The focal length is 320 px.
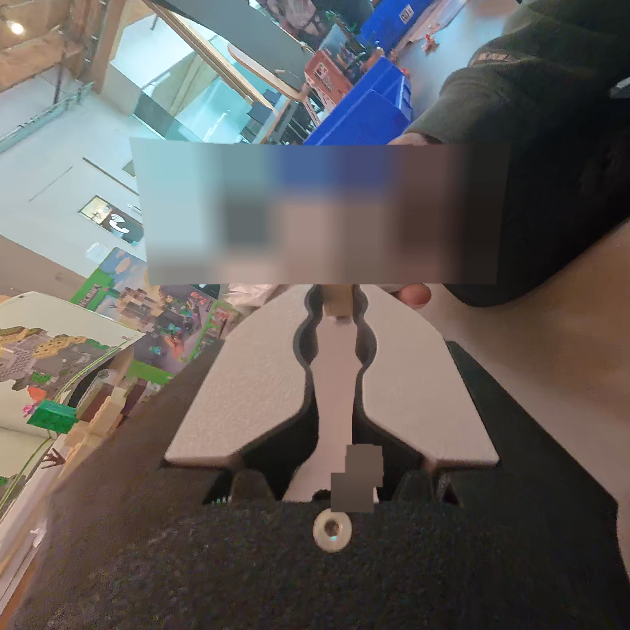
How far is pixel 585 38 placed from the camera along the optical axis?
8.28 inches

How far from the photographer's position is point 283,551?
1.87 inches

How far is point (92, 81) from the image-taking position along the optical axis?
514.5 centimetres

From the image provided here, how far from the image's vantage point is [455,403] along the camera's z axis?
7.3cm

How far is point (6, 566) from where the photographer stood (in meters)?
0.358

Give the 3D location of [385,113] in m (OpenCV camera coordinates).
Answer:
(0.116, -0.318, 0.494)

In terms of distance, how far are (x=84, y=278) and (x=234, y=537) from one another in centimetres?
542.2

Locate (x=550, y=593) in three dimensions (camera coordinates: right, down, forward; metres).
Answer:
(0.032, 0.038, 0.041)

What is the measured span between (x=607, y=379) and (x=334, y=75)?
1000mm

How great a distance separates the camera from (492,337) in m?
0.222

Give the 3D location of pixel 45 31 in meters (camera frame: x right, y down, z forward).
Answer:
(-3.472, -3.714, 4.432)

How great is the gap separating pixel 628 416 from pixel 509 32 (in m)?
0.283

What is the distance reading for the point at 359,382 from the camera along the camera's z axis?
0.080m

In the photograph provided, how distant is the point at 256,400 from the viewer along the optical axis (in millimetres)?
76

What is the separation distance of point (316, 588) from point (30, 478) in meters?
0.478

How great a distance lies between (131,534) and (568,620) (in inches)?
2.50

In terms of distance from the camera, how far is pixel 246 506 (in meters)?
0.053

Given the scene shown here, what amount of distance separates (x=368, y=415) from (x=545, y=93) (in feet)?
0.973
